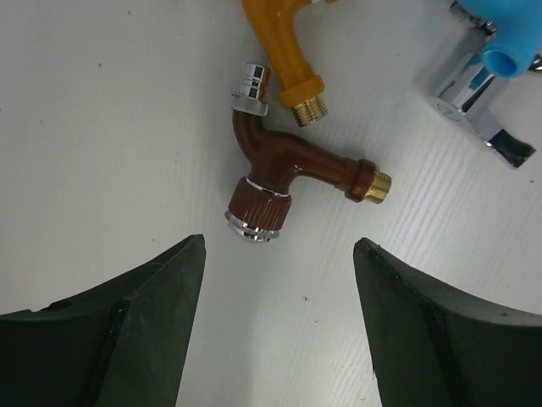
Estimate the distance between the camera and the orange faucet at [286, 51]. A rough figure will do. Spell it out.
eighteen centimetres
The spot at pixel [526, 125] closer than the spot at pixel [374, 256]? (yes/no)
no
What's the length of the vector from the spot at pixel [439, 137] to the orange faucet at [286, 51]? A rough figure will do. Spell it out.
eleven centimetres
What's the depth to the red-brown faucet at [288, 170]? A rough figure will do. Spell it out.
twenty centimetres
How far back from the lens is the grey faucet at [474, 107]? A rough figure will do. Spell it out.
eighteen centimetres
